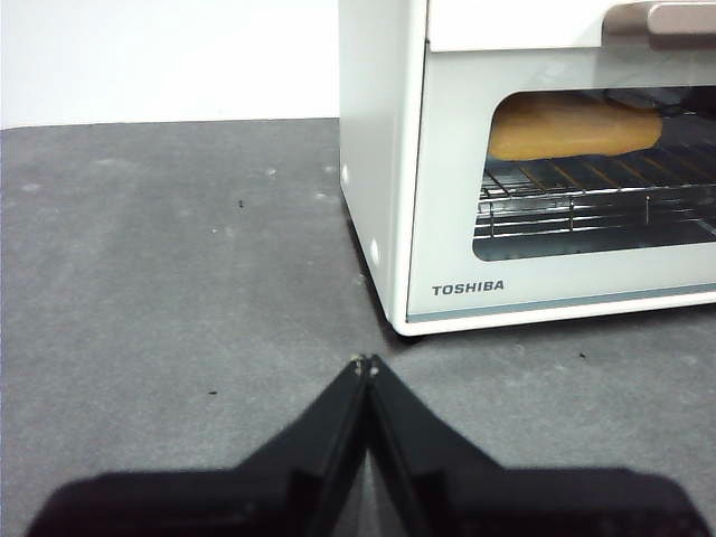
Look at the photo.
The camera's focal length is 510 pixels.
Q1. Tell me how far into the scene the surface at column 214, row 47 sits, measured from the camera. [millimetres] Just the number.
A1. 653

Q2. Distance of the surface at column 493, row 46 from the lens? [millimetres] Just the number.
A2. 205

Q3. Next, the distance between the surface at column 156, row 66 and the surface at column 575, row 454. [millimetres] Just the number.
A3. 653

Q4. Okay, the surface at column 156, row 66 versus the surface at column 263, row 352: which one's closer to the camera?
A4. surface at column 263, row 352

